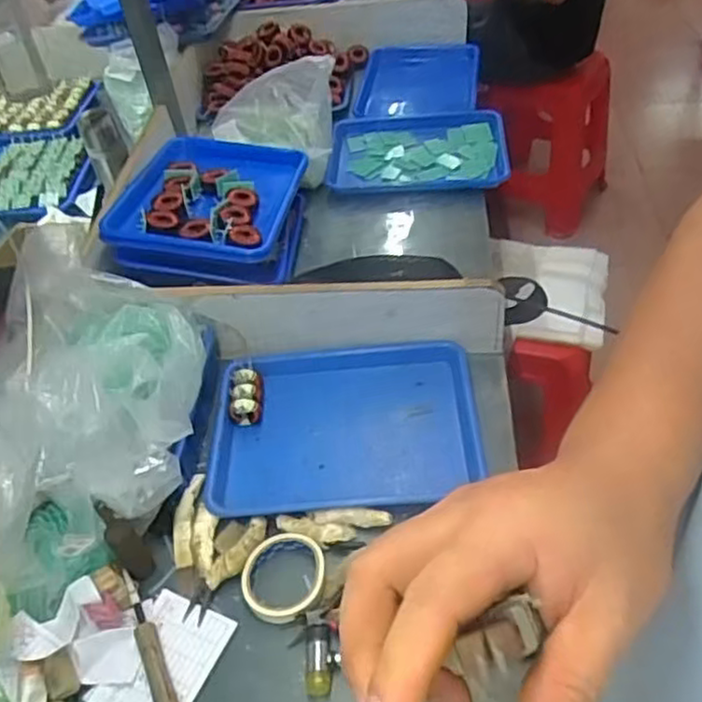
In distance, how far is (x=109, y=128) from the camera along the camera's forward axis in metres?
1.173

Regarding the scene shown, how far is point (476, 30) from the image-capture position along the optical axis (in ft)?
6.322

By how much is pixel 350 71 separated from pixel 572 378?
2.705 feet

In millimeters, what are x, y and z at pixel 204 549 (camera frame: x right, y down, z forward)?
(-165, 224, 778)

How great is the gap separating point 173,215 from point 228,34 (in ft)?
2.527

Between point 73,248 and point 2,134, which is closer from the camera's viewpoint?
point 73,248

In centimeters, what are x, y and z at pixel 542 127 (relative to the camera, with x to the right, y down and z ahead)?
(67.3, -78.4, 242.0)

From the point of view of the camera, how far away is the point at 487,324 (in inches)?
36.55

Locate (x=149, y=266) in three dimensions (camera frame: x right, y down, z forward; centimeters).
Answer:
(-28.9, -12.1, 99.1)

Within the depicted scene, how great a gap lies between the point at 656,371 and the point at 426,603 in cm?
17.8

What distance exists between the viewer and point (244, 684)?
693mm

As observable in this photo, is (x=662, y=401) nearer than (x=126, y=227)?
Yes

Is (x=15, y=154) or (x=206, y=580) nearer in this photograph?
(x=206, y=580)

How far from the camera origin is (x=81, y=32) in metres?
1.558

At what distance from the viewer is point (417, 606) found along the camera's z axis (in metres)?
0.222

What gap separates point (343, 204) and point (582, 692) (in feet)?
3.725

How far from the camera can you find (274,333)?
980 millimetres

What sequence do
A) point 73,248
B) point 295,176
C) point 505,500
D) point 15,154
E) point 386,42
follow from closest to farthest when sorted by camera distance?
point 505,500
point 73,248
point 295,176
point 15,154
point 386,42

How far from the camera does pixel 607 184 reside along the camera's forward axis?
2.506 meters

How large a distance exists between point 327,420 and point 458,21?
1142 millimetres

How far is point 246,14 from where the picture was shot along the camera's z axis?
161.1 centimetres

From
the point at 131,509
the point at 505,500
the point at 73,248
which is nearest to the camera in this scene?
the point at 505,500

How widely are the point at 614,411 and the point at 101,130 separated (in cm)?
108.8
